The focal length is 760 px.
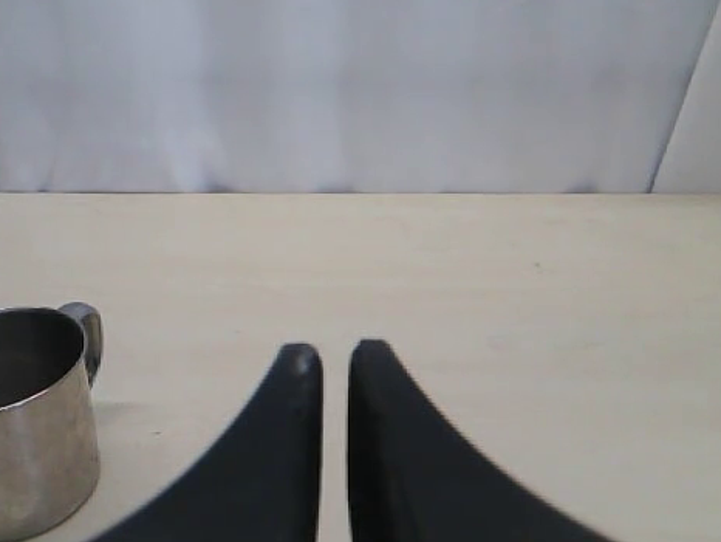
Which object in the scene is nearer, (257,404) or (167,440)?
(257,404)

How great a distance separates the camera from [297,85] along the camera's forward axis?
66.5cm

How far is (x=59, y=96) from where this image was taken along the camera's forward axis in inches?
25.77

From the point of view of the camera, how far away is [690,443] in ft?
1.463

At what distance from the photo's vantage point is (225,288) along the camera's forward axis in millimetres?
566

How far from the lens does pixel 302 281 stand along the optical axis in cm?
58.0

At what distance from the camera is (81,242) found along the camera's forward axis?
24.49 inches

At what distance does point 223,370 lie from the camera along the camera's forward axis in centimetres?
48.0

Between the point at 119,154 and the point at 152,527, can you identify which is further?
the point at 119,154

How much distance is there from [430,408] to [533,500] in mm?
23

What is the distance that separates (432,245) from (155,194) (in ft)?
0.879

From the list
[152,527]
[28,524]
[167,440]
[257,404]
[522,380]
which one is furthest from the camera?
[522,380]

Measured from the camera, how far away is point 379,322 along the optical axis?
537 millimetres

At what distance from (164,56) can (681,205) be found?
48.9cm

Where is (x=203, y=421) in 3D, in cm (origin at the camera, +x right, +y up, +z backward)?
(-9.0, -8.6, -43.8)

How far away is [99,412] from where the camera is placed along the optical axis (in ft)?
1.449

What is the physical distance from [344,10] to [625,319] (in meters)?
0.331

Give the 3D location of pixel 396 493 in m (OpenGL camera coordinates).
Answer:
(0.003, -0.021, -0.075)

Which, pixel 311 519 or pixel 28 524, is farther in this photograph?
pixel 28 524

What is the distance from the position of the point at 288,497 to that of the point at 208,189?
0.662m

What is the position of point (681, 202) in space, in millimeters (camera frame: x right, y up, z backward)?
(297, 65, -733)

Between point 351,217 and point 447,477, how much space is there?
0.607 meters

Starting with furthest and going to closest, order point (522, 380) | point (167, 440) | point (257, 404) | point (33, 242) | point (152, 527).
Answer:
point (33, 242), point (522, 380), point (167, 440), point (257, 404), point (152, 527)
